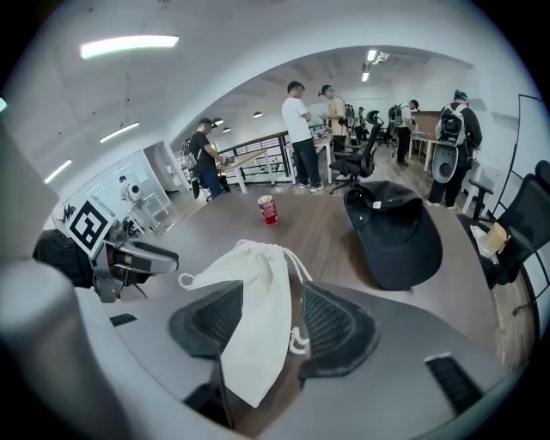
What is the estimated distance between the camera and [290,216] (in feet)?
1.438

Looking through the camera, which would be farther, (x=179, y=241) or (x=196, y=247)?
(x=179, y=241)

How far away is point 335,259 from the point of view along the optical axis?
27.1 cm

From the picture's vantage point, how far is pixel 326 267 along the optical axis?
261 millimetres

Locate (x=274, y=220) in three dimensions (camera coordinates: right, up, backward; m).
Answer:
(0.000, -0.011, -0.425)

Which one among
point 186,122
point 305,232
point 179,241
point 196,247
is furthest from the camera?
point 186,122

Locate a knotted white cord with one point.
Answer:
(297, 339)

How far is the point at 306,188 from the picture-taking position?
2.199 metres

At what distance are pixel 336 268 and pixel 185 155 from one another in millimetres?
2106

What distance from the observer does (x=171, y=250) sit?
0.447m

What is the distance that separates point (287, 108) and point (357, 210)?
6.000ft

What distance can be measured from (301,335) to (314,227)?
27.2 cm

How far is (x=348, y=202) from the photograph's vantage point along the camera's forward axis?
0.313 m

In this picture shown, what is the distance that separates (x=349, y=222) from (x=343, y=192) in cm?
170.5

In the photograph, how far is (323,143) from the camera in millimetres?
1790

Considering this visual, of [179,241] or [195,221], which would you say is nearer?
[179,241]

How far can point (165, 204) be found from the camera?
4.051 m

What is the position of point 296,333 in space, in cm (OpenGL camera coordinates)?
(3.6, -19.7, -17.2)

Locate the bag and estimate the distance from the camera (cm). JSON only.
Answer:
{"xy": [255, 314], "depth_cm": 20.9}
